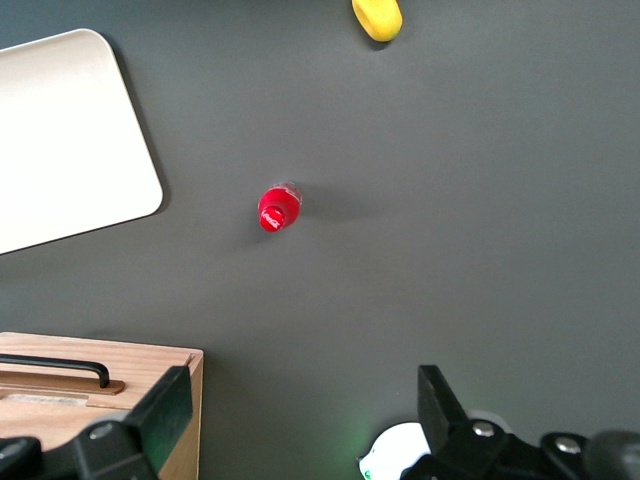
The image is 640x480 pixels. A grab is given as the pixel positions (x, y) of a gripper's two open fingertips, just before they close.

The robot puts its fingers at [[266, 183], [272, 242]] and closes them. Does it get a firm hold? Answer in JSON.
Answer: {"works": true}

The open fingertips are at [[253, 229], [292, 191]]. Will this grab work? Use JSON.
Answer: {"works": true}

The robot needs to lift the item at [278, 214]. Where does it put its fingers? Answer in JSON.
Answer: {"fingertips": [[249, 211], [300, 208]]}

